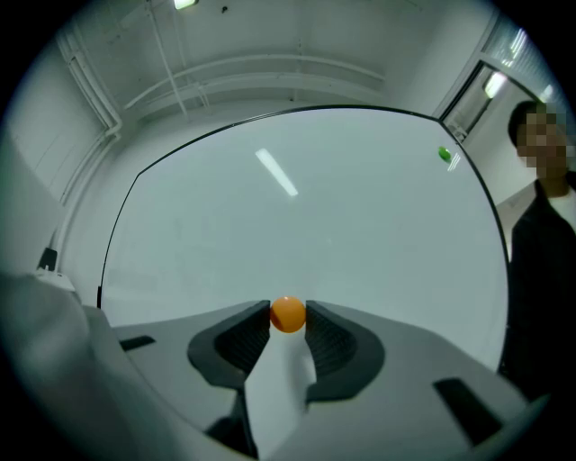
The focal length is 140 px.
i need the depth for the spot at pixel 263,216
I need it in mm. around 174 mm
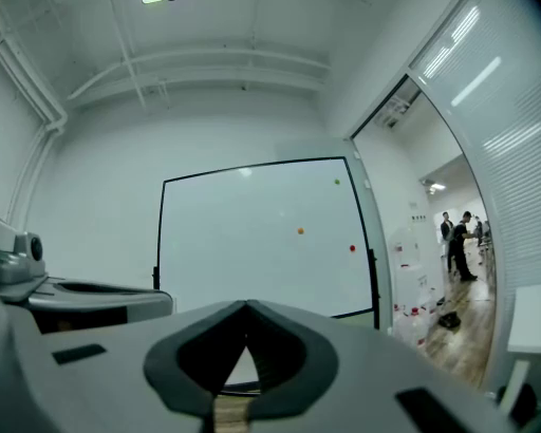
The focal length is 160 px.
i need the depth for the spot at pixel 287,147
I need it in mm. around 1737 mm
